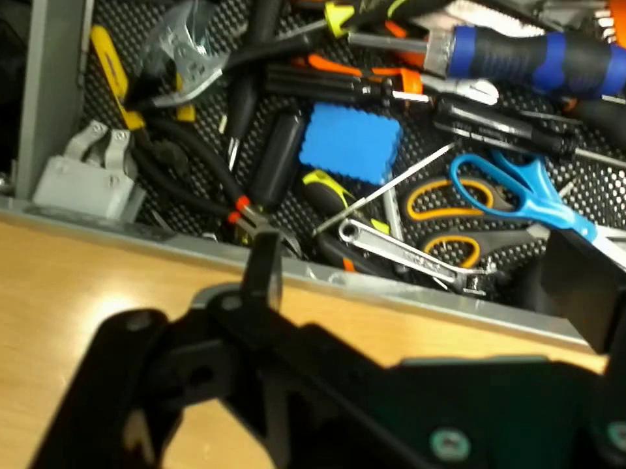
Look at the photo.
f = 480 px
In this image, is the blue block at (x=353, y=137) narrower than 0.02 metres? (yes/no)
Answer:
no
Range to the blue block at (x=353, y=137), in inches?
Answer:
14.6 inches
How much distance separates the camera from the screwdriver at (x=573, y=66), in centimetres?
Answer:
32.0 centimetres
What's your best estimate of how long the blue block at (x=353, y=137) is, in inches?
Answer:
2.8 inches
